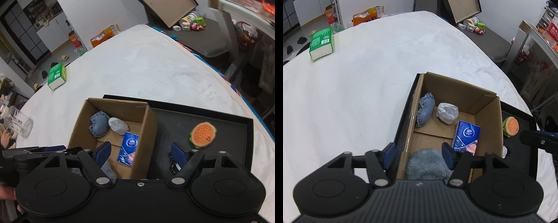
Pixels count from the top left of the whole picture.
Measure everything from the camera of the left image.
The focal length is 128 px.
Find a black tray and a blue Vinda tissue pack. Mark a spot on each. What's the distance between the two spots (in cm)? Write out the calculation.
Black tray: at (223, 116), depth ≈ 25.9 cm
Blue Vinda tissue pack: at (128, 148), depth ≈ 26.8 cm
Difference across the image ≈ 23.2 cm
Depth difference = 26.8 − 25.9 = 0.9 cm
Total distance = √(difference across the image² + depth difference²) = √(23.2² + 0.9²) = 23.2 cm
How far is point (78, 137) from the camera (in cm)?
26.0
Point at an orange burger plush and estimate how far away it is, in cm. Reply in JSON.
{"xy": [202, 134], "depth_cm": 24.5}
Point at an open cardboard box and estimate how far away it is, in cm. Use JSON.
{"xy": [149, 123], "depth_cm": 23.3}
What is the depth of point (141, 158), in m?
0.214
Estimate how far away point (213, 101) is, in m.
0.301
